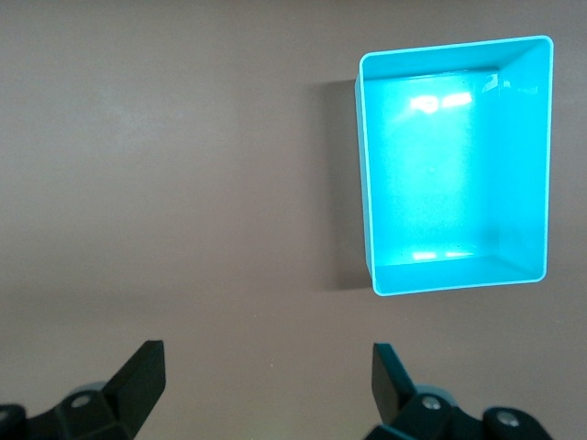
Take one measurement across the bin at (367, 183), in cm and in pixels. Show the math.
Physical span ≈ 32.2 cm
Opposite edges: (452, 45), (468, 287)
Apparent span = sqrt((468 - 452)^2 + (287 - 45)^2) = 243 px
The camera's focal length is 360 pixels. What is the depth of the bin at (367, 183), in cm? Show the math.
Depth = focal length * physical span / apparent span = 360 * 32.2 / 243 = 47.7 cm
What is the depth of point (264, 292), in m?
0.60
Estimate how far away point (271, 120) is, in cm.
55.1
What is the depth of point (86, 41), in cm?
53.3
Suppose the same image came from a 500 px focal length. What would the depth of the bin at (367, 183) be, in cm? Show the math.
Depth = focal length * physical span / apparent span = 500 * 32.2 / 243 = 66.3 cm
